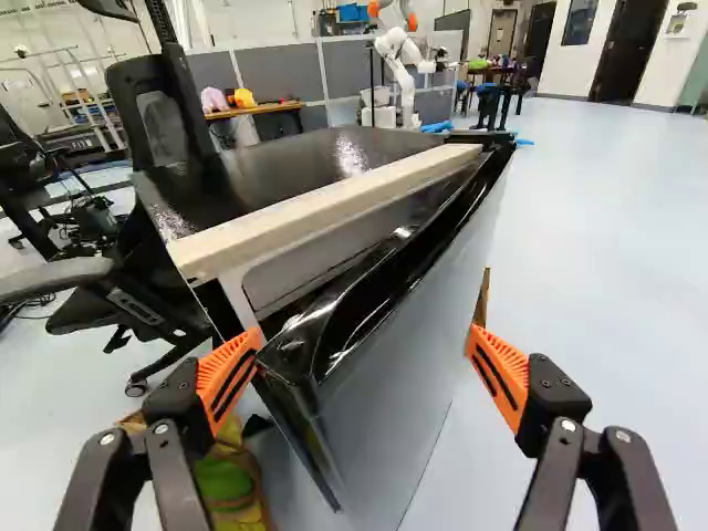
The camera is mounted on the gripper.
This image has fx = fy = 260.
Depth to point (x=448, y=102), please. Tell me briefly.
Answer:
Somewhere near 135.4 in.
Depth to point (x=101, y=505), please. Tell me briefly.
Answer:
Somewhere near 3.1 in.
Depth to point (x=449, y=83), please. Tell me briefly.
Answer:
Somewhere near 130.2 in.
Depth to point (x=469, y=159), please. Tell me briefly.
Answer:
Somewhere near 15.0 in.
